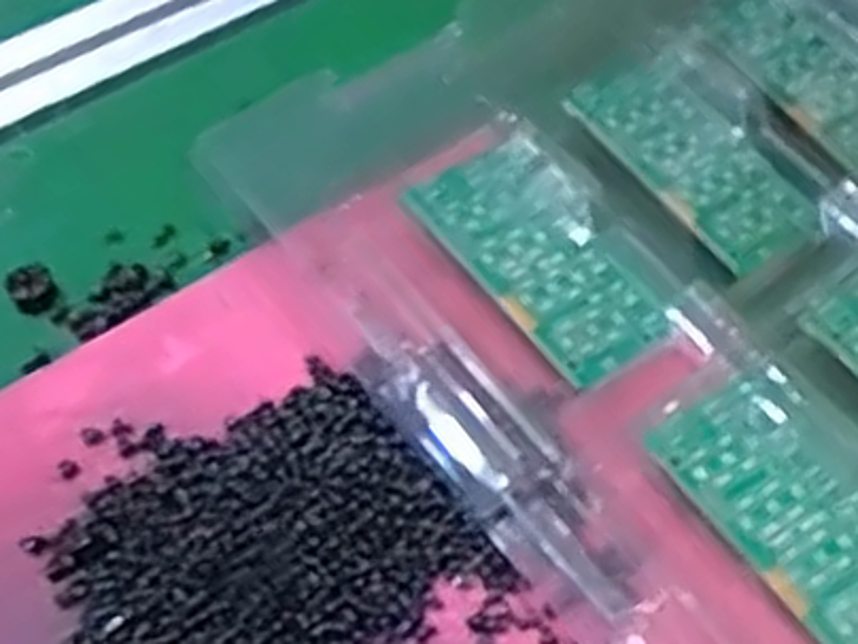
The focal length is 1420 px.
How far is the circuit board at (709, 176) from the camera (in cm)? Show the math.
Endpoints: (622, 69), (805, 245)
Physical size ≈ 8.8 cm
Size in pixels = √((805 - 622)² + (245 - 69)²) = 254 px
Depth = focal length · physical size / size in pixels = 1420 · 8.8 / 254 = 49.2 cm
